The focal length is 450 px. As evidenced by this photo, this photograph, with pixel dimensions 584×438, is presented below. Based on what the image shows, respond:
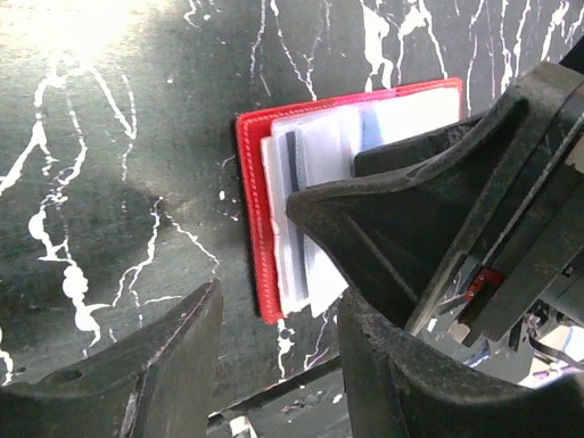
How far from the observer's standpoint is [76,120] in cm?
15.8

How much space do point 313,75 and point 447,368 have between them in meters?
0.17

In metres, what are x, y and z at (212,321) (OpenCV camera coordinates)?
(-0.023, 0.030, 0.129)

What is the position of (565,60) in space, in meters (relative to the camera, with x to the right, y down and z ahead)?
(0.094, -0.054, 0.156)

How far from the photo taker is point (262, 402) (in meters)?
0.25

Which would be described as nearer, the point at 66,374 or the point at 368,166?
the point at 66,374

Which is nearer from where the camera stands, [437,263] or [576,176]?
[576,176]

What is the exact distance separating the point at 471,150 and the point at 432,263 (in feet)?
0.15

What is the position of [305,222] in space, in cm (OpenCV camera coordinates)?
(0.6, 0.2, 19.5)

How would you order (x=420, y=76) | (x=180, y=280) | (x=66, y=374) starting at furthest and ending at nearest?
(x=420, y=76), (x=180, y=280), (x=66, y=374)

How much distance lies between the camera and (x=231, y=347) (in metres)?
0.22

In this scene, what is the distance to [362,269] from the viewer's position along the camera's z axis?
179 mm

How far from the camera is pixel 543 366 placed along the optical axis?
483 millimetres

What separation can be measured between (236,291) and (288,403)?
8.9cm

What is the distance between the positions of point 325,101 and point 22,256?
14.8 centimetres

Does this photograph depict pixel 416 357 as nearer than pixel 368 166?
Yes

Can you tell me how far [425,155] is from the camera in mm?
202

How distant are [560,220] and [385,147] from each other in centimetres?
10.7

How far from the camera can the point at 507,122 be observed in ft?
0.37

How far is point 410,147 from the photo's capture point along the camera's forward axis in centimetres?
20.6

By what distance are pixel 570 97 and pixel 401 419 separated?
0.265 feet

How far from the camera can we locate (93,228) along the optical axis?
0.17 m

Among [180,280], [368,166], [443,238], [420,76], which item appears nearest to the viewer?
[443,238]
